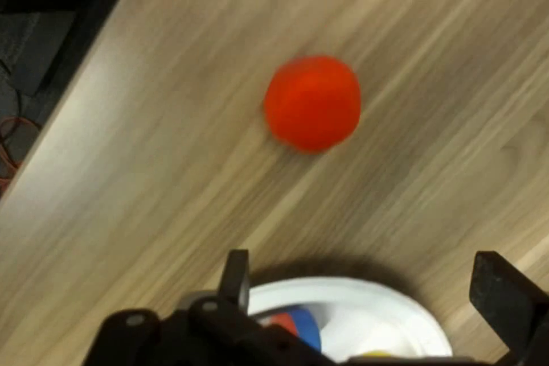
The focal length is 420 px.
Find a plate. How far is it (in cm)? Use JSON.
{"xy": [395, 318], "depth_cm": 26.9}
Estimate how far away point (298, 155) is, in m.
0.233
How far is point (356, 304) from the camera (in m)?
0.258
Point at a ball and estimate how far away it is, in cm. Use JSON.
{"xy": [313, 104], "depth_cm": 17.7}
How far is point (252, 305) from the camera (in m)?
0.248
